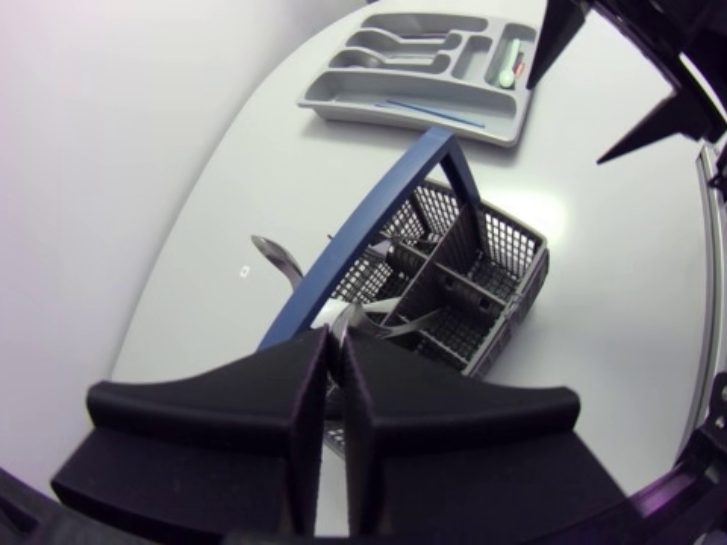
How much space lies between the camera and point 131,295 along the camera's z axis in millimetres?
591

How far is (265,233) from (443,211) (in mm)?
296

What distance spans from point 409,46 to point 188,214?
54.3 centimetres

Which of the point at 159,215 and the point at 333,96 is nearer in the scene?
the point at 333,96

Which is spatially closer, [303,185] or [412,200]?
[412,200]

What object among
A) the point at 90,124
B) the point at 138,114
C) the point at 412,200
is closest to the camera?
the point at 412,200

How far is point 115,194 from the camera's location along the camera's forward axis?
0.515 m

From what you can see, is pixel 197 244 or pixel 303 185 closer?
pixel 303 185

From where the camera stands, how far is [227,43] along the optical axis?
621mm

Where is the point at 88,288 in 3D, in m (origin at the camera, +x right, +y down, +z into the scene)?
(-0.518, 0.042, 0.500)

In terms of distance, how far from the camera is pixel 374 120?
484 millimetres

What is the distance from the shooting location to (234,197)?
1.896 feet

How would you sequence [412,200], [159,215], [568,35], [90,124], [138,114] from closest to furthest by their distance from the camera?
1. [568,35]
2. [412,200]
3. [90,124]
4. [138,114]
5. [159,215]

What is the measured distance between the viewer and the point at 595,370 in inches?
10.85

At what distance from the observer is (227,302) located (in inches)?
19.28

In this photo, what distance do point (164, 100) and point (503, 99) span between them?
2.042 feet

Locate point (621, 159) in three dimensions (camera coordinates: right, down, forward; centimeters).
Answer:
(33.2, -13.3, 32.8)

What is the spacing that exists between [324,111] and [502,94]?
0.282 metres

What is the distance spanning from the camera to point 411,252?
0.940 feet

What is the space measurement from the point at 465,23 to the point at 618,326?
1.776 ft

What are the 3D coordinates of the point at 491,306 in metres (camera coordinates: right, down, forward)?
(0.100, 0.028, 0.256)

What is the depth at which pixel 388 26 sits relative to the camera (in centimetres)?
56.7

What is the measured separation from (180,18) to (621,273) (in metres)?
0.868
